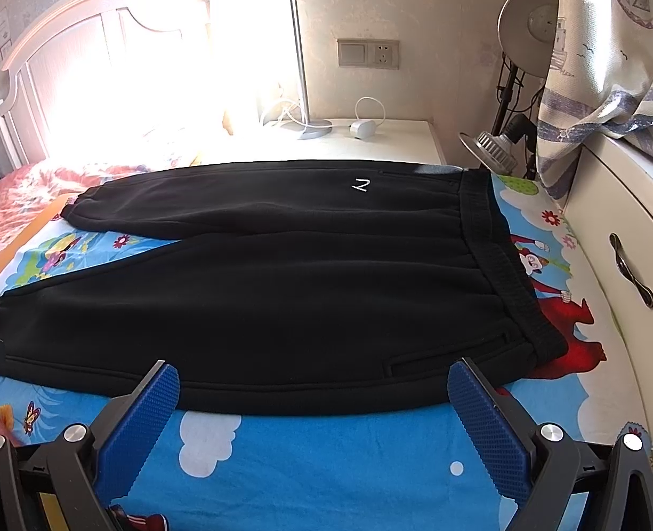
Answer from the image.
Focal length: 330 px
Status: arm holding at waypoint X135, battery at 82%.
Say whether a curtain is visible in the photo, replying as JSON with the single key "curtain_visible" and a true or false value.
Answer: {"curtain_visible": true}
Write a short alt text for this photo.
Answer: Black trousers spread flat on a cartoon-patterned surface in a bedroom, seen between two blue gripper pads.
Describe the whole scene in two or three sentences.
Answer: A pair of black trousers is laid out flat on a colourful cartoon-patterned surface, with two blue-padded gripper fingers at the bottom of the view. Behind it are a white headboard, a white tabletop with a lamp base and a white charger, and a wall with a switch and socket. A patterned curtain and a white cabinet with a dark handle are on the right.
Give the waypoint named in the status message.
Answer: X135
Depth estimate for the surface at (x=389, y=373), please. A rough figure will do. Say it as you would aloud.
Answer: Eleven inches
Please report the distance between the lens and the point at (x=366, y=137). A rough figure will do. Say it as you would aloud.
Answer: Thirty inches
